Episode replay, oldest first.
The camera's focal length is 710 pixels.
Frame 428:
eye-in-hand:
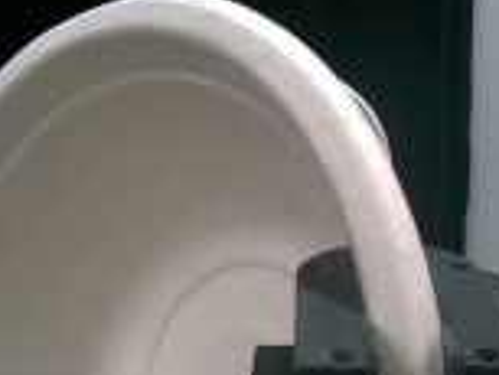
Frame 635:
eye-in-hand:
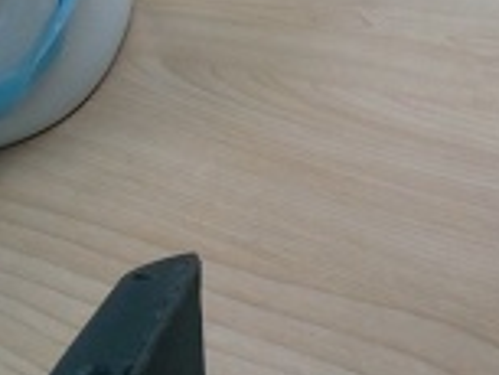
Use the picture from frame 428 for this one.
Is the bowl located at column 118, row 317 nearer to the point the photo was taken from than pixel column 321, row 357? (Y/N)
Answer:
N
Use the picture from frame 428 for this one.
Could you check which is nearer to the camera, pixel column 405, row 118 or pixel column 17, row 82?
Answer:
pixel column 17, row 82
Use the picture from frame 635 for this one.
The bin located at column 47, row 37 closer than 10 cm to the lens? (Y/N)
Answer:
N
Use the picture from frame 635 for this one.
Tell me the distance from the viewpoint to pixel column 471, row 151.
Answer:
24.6 cm
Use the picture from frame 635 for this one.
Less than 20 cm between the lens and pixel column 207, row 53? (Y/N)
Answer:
N
